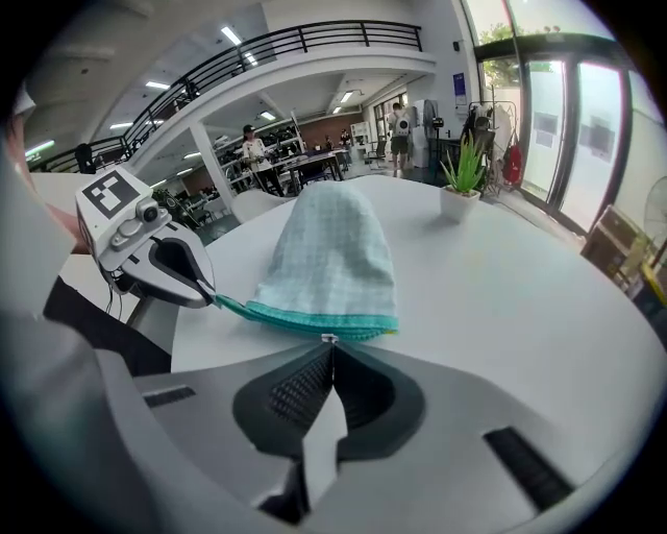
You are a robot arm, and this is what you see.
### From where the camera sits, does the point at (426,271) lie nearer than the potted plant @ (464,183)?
yes

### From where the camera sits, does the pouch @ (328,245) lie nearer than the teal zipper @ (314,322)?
no

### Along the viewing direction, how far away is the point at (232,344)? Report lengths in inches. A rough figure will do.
Estimated at 5 inches.

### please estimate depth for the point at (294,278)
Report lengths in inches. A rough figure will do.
The point at (294,278) sits about 6 inches away.

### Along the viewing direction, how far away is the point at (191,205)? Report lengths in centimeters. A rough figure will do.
The depth is 305 centimeters.

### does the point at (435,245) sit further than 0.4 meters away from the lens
no

